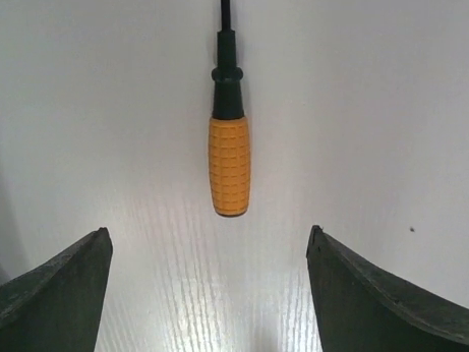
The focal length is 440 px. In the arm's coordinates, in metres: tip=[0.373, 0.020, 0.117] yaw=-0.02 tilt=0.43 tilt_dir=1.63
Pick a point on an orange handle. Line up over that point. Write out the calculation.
Orange handle: at (229, 130)
Where the gripper would land: (215, 149)
Offset right in the picture ~ 0.008 m
Offset up in the picture ~ 0.010 m
Picture right, in the arm's axes = (cos(yaw), sin(yaw)) = (cos(-0.02), sin(-0.02)) = (1.000, -0.020)
Picture up, in the arm's axes = (-sin(yaw), cos(yaw)) = (0.020, 1.000)
Move = offset right * picture right + offset up * picture up = 0.008 * (1.000, -0.020) + 0.010 * (0.020, 1.000) = (0.008, 0.010) m
Target = tip + move = (0.373, 0.020) + (0.008, 0.010) = (0.381, 0.030) m
Distance to move = sqrt(0.008**2 + 0.010**2) = 0.013 m
Lined up before the move (within 0.02 m)? 0.013 < 0.02, so yes
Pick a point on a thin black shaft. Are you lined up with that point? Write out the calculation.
Thin black shaft: at (226, 6)
Where the gripper would land: (215, 149)
Offset right in the picture ~ 0.005 m
Offset up in the picture ~ 0.067 m
Picture right, in the arm's axes = (cos(yaw), sin(yaw)) = (cos(-0.02), sin(-0.02)) = (1.000, -0.020)
Picture up, in the arm's axes = (-sin(yaw), cos(yaw)) = (0.020, 1.000)
Move = offset right * picture right + offset up * picture up = 0.005 * (1.000, -0.020) + 0.067 * (0.020, 1.000) = (0.006, 0.067) m
Target = tip + move = (0.373, 0.020) + (0.006, 0.067) = (0.379, 0.087) m
Distance to move = sqrt(0.006**2 + 0.067**2) = 0.067 m
Lined up (within 0.02 m)? 0.067 >= 0.02, so no
